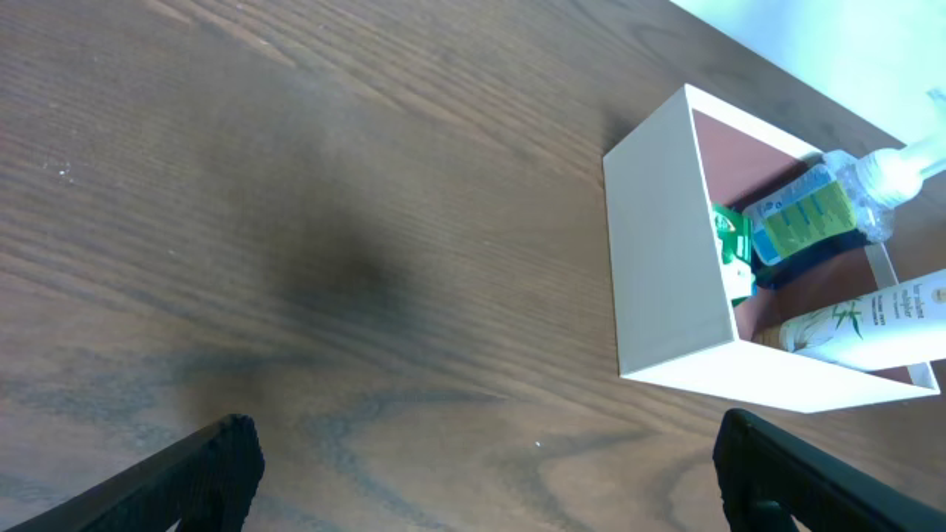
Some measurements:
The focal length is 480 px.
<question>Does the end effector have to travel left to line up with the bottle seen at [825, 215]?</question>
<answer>No.</answer>
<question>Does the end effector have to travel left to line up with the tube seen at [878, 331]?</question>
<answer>No.</answer>
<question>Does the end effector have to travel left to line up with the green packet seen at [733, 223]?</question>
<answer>No.</answer>
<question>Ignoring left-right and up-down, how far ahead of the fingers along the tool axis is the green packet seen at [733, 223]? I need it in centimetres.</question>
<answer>Approximately 29.0 centimetres.</answer>
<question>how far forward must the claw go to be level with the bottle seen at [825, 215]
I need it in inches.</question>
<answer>Approximately 10.6 inches.</answer>
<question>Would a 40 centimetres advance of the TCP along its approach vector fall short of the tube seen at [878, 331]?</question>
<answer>No.</answer>
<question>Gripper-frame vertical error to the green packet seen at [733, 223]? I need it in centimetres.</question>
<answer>Down: 6.6 centimetres.</answer>
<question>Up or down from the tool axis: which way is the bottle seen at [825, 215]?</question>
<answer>Down.</answer>
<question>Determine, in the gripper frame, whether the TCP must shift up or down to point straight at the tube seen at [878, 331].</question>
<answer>Down.</answer>
